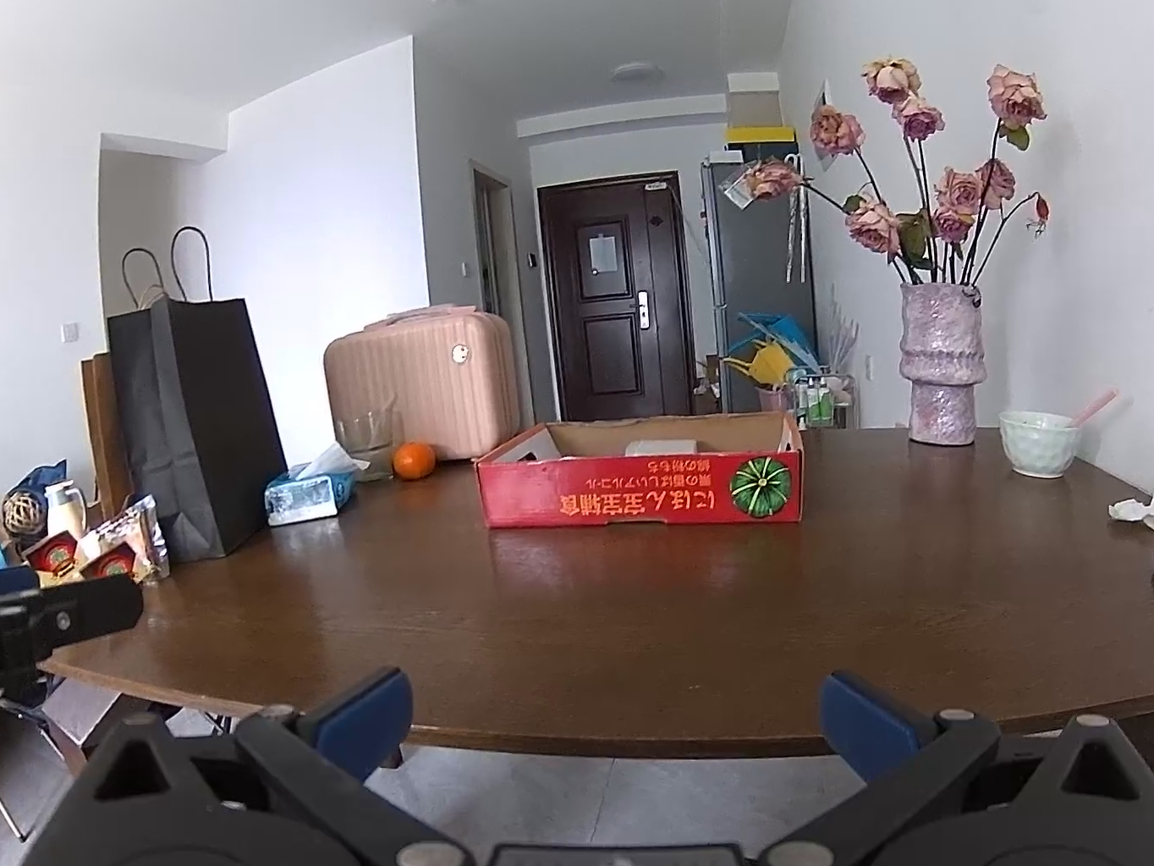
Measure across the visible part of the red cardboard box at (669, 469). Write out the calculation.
Real span: about 31.4 cm
Edge pixels: (477, 473), (802, 467)
Span in pixels = sqrt((802 - 477)^2 + (473 - 467)^2) = 325 px
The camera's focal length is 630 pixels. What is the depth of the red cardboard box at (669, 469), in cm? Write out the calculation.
Depth = focal length * real span / span in pixels = 630 * 31.4 / 325 = 60.9 cm
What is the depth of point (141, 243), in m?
2.713
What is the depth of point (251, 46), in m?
2.043
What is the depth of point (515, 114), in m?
4.041
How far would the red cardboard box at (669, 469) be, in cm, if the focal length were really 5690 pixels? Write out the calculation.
Depth = focal length * real span / span in pixels = 5690 * 31.4 / 325 = 549.7 cm
